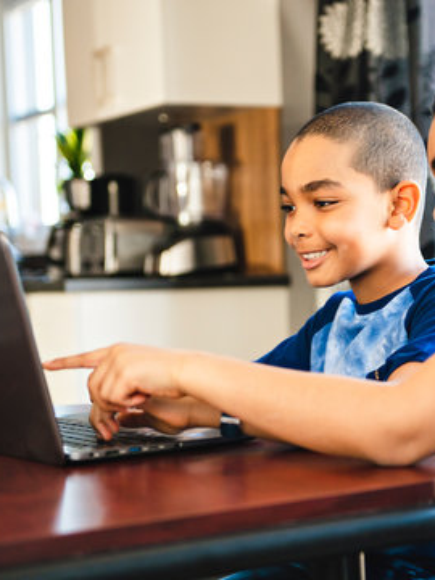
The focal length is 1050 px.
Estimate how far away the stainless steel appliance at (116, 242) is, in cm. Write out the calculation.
Edges: (64, 236), (169, 233)
Physical size ≈ 34.5 cm
Size in the image = √((169 - 64)² + (236 - 233)²) = 105 px
Depth = focal length · physical size / size in the image = 1050 · 34.5 / 105 = 345.0 cm
